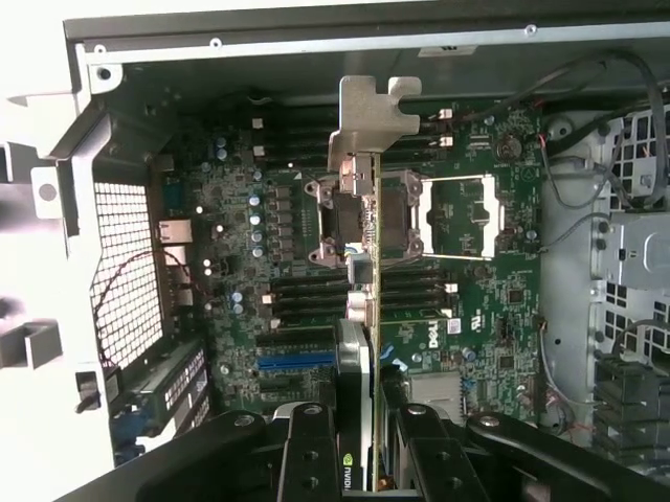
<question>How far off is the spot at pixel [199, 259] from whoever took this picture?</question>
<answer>13.2 inches from the camera.</answer>
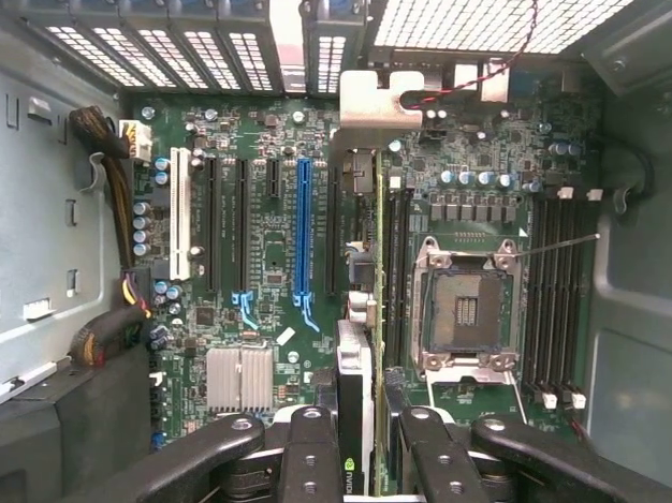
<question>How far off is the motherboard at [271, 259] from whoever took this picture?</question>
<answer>11.4 inches from the camera.</answer>
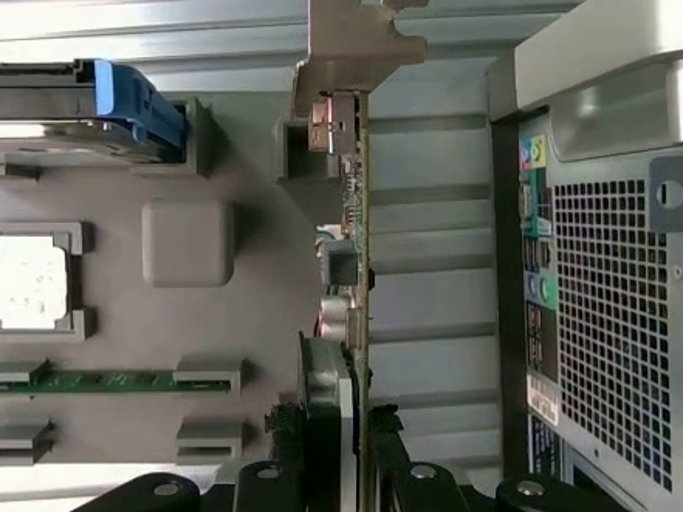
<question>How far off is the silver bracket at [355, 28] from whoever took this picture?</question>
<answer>5.2 inches from the camera.</answer>
